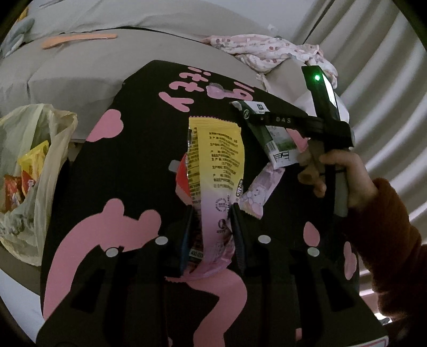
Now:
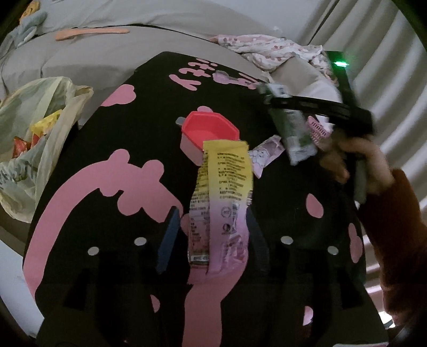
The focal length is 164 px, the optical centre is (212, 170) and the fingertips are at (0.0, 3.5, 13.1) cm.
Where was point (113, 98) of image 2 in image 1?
[99, 129]
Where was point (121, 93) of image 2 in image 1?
[107, 123]
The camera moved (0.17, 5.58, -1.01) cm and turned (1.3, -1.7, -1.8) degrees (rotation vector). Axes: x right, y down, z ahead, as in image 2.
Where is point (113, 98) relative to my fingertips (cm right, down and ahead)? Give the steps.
Match in image 1: (99, 129)
Lens distortion: too large to triangulate
Depth ≈ 21.0 cm
Right of the camera ≈ -15.8 cm
Down from the camera ≈ -11.6 cm
From the fingertips = (right, down, depth) - fingertips = (-15.8, -11.6, 21.0) - (0.0, 3.5, 13.1) = (-15.8, -15.1, 7.9) cm
Between the fingers? no
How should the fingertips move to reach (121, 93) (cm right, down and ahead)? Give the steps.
Match in image 1: (107, 123)
Lens distortion: too large to triangulate
Depth ≈ 22.2 cm
Right of the camera ≈ -15.1 cm
Down from the camera ≈ -12.8 cm
From the fingertips = (right, down, depth) - fingertips = (-15.1, -12.8, 22.2) - (0.0, 3.5, 13.1) = (-15.1, -16.3, 9.1) cm
Between the fingers? no
